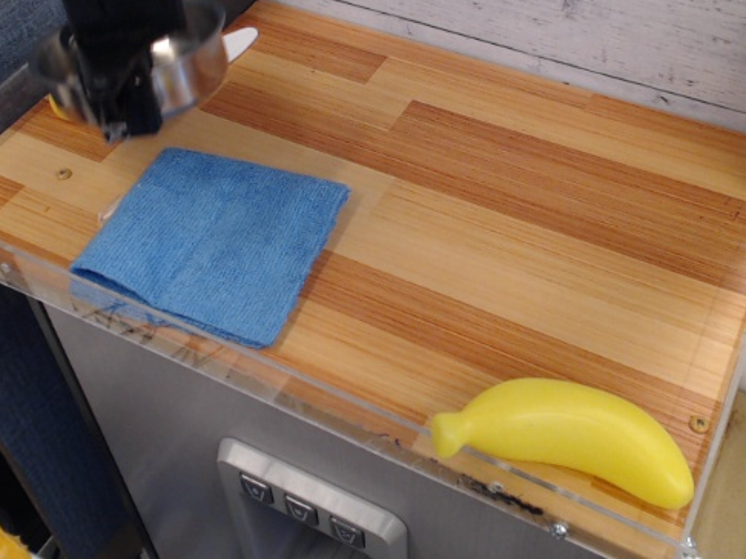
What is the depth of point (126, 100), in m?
0.403
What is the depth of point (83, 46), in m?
0.392
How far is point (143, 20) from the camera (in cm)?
39.5
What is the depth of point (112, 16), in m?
0.390
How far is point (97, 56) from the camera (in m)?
0.388
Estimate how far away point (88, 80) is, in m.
0.378
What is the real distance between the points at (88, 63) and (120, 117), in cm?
2.5
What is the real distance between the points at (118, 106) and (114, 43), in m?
0.026
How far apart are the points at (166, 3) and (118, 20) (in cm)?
2.2
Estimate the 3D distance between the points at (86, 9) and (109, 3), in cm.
1.0
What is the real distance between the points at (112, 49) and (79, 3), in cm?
2.3
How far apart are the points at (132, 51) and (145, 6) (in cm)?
1.9
